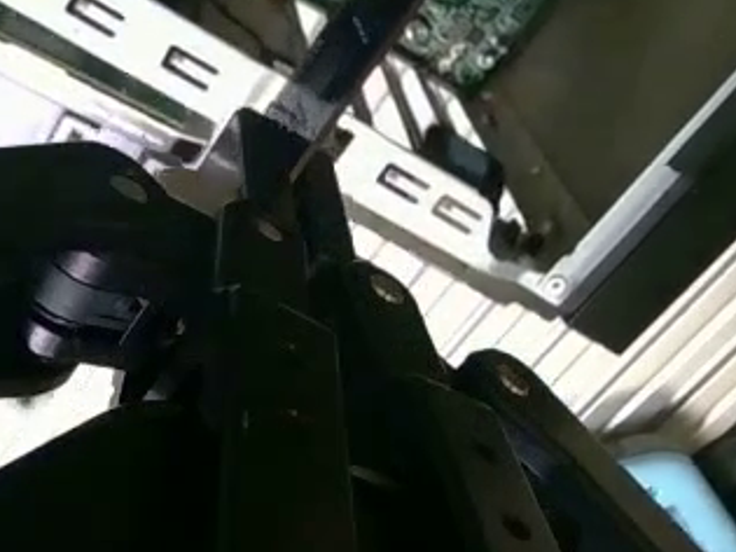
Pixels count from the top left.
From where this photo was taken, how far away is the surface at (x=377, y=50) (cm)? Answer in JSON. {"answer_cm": 14.2}
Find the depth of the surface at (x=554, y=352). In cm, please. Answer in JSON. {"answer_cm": 46.0}
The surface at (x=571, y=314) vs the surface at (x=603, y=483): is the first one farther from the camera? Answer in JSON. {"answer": true}
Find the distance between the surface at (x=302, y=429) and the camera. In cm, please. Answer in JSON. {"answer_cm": 8.2}
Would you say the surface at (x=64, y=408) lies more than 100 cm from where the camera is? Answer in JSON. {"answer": false}
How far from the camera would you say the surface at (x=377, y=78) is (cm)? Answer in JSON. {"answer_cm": 30.9}
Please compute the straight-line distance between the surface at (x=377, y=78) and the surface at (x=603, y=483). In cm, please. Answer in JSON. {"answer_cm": 22.2}
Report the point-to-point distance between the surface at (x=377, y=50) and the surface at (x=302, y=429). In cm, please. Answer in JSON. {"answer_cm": 7.7}
